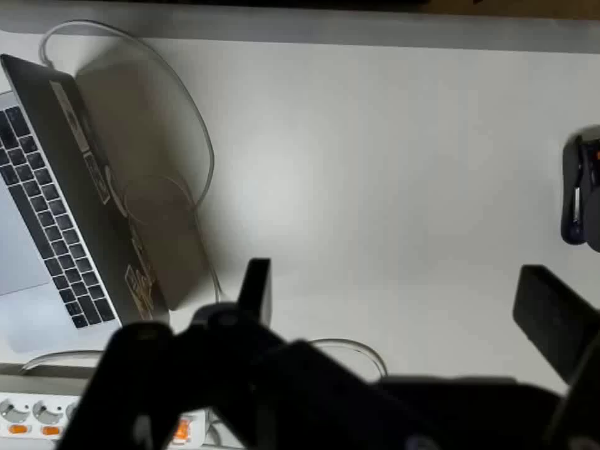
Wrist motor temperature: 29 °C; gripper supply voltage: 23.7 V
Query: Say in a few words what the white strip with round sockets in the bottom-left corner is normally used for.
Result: Powering several electrical devices
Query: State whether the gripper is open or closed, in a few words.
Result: It is open.
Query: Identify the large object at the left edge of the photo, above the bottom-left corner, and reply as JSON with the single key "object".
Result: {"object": "laptop"}
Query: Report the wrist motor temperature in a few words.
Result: 29 °C
Query: Is the gap between the camera and the keyboard @ column 45, row 219 smaller than 20 centimetres? (Y/N)
Result: N
